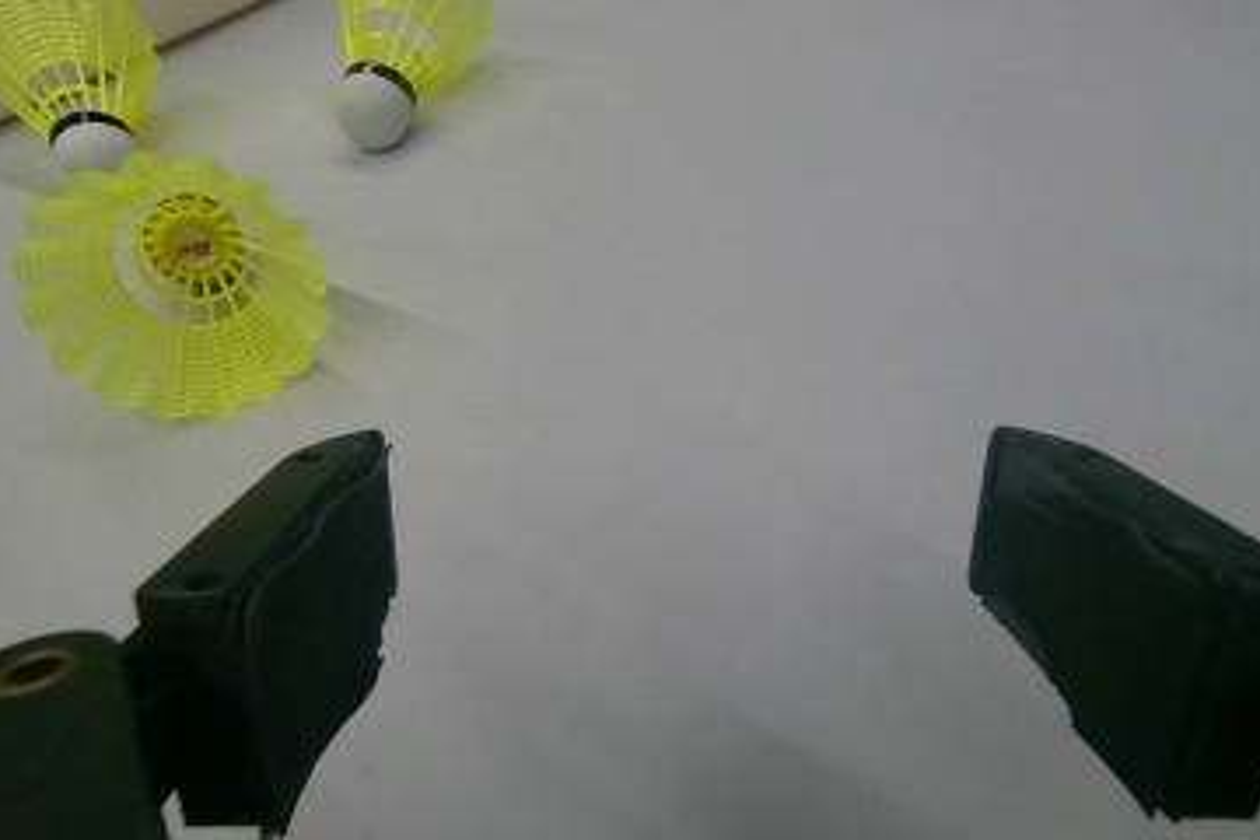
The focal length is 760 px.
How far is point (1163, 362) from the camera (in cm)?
17.8
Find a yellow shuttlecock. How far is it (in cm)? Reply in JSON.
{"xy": [169, 267], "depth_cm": 20.4}
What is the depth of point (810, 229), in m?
0.226
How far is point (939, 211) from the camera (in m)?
0.226
